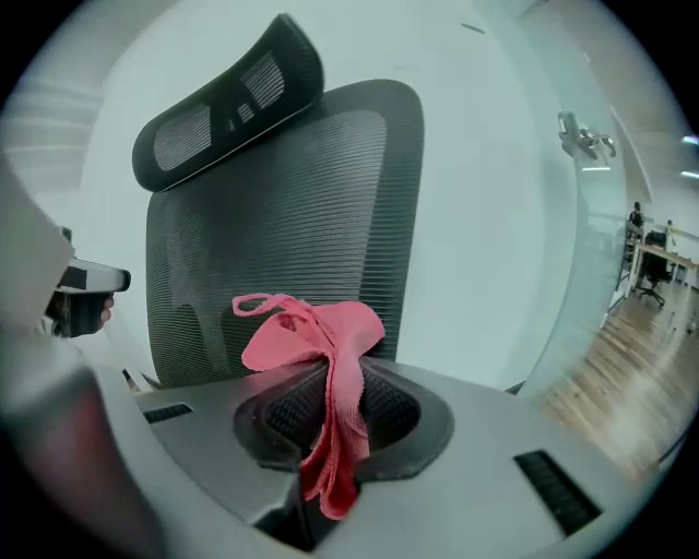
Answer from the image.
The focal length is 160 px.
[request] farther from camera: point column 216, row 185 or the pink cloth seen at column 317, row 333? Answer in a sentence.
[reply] It's point column 216, row 185.
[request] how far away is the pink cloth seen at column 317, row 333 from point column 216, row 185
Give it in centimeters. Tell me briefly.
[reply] About 24.2 cm.
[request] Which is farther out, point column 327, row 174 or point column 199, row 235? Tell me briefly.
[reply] Point column 199, row 235, I'd say.
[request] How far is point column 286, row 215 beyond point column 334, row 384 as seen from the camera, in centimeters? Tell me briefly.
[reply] Something like 5.9 cm.
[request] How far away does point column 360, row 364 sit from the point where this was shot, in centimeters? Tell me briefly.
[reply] Depth: 9.1 cm.
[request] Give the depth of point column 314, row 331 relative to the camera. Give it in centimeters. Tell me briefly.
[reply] Close to 10.4 cm.
